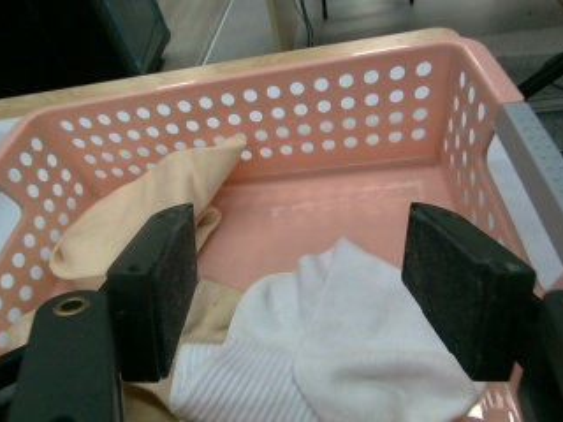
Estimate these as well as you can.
<question>Checking: how far is the pink perforated basket at (x=338, y=95) from my camera right now, in centimetres? A rough figure will do.</question>
<answer>24 cm.</answer>
<question>Estimate the distance that separates the white sock at (x=338, y=333) and the pink perforated basket at (x=338, y=95). I need it in centimetres. A rough figure will do.</question>
<answer>14 cm.</answer>
<question>In this picture, how far from the camera is the white sock at (x=338, y=333), in centimetres? A rough figure will do.</question>
<answer>19 cm.</answer>
<question>Say how far pixel (x=264, y=178) is from pixel (x=518, y=306). I need it in centimetres. A rough figure will do.</question>
<answer>23 cm.</answer>
<question>Compute the depth of pixel (x=305, y=394) in camera coordinates. I need it in centimetres. A rough figure will do.</question>
<answer>17 cm.</answer>
